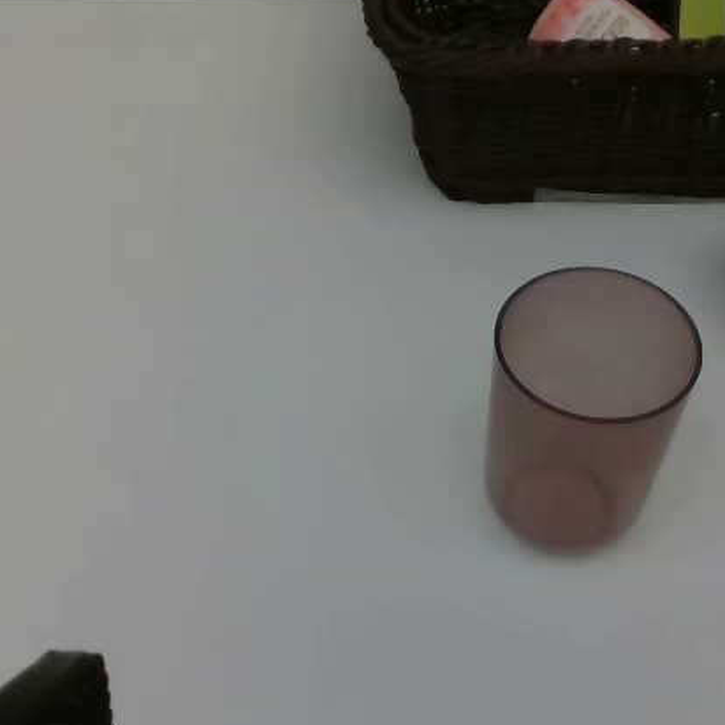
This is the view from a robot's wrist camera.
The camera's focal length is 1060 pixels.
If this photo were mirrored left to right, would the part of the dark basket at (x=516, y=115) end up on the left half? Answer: Yes
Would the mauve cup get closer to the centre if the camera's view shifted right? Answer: Yes
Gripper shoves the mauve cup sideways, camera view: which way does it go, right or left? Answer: Right
